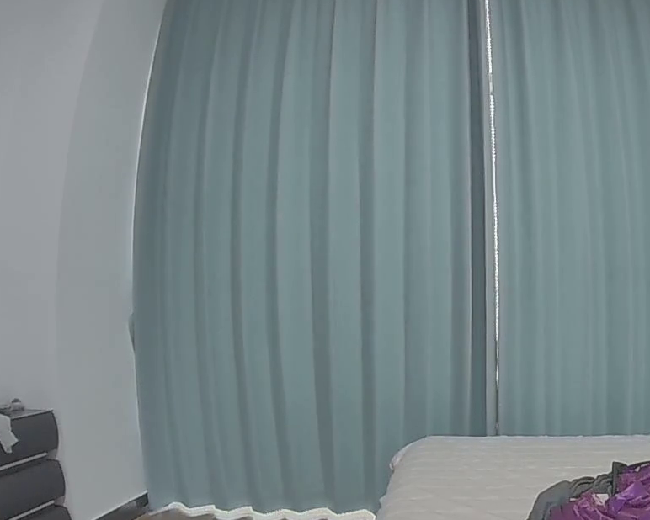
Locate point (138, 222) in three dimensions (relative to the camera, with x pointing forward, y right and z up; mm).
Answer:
(2111, -876, 201)

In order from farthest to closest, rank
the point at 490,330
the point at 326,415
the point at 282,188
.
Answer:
the point at 282,188 > the point at 326,415 > the point at 490,330

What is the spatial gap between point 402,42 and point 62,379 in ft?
6.473

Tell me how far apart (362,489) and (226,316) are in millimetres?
949

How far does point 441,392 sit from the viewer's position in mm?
1643

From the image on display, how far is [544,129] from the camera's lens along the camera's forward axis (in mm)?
1748

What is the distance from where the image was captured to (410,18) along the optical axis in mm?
1992

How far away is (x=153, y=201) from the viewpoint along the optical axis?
6.942ft

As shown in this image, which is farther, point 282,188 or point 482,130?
point 282,188

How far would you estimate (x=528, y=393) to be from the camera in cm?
155.0

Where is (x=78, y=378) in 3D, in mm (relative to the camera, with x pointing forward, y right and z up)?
(1662, -1002, -409)

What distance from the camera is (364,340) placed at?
1.774 metres

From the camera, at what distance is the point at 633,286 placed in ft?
5.028

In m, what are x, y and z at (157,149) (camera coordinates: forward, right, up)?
(2.164, -0.807, 0.546)

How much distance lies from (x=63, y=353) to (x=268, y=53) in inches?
61.54

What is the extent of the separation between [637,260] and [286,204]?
4.957 feet

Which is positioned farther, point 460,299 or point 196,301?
point 196,301

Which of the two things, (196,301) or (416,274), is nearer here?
(416,274)

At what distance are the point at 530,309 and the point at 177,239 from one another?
1571mm

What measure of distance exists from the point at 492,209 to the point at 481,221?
0.068m

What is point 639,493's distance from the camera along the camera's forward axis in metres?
0.468

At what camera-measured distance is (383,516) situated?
76.8cm

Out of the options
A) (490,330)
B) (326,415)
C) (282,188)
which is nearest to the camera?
(490,330)
